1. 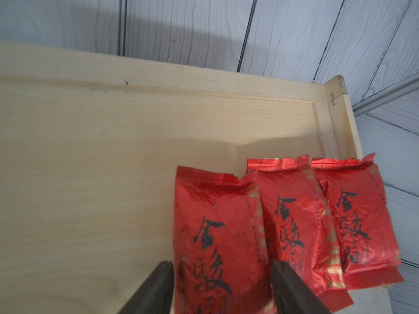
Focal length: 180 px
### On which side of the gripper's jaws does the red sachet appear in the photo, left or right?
right

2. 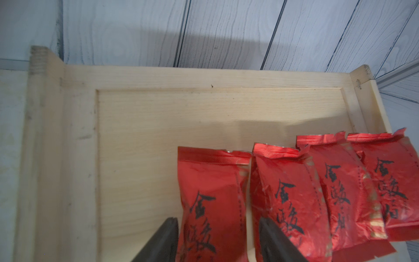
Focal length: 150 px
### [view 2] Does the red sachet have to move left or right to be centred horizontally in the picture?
left

